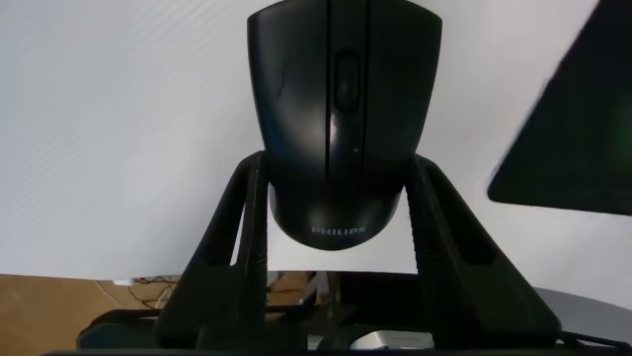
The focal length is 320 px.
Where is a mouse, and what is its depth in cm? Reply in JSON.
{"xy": [343, 53], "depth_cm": 9.0}
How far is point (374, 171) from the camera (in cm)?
10.7
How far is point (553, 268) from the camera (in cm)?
36.7
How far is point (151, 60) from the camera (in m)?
0.213
